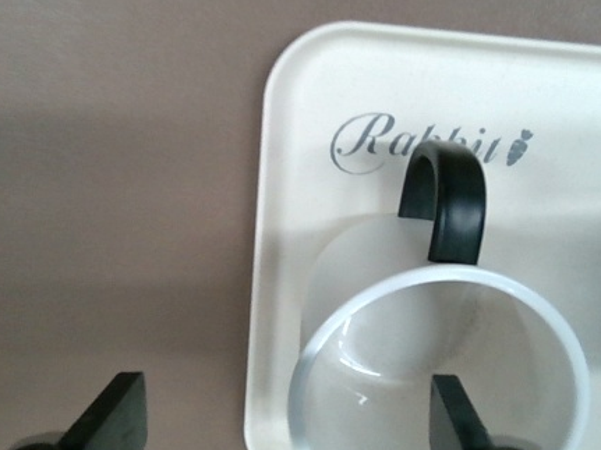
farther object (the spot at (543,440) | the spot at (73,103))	The spot at (73,103)
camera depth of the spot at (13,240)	24.8 cm
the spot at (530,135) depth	22.8 cm
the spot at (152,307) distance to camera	25.6 cm
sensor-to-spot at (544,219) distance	23.8 cm
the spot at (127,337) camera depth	26.0 cm
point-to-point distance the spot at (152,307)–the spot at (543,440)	17.2 cm
